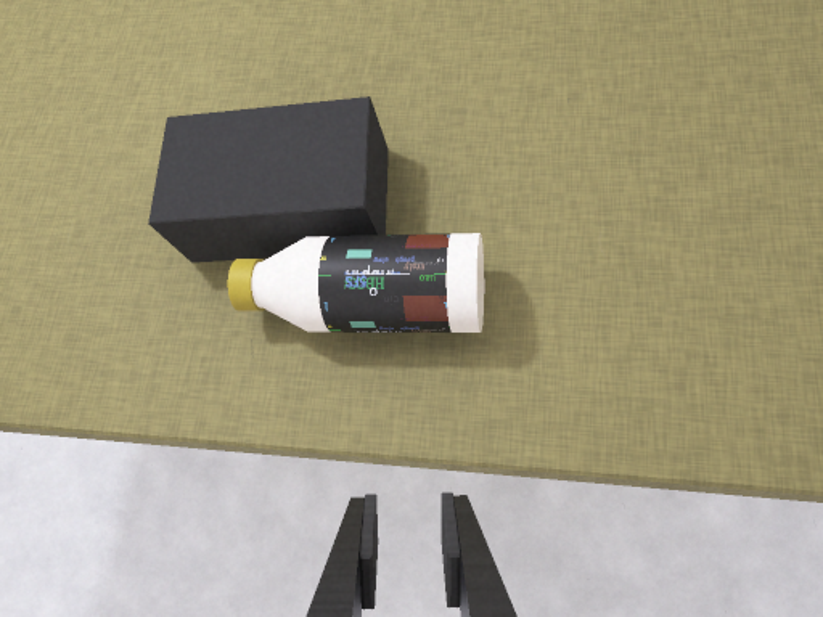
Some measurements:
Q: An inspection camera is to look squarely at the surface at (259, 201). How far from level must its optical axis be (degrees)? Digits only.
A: 90
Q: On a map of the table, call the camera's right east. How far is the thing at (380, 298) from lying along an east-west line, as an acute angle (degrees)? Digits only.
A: 4
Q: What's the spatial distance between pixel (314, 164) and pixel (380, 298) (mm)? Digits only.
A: 88
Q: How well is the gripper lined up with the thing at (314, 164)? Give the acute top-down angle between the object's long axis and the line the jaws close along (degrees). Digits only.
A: 2
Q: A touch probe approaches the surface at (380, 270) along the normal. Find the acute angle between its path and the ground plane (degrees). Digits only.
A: 82
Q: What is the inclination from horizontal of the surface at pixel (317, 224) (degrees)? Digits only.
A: 90
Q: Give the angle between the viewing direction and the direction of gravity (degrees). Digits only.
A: 23
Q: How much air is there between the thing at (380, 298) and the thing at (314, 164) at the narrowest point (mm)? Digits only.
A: 5
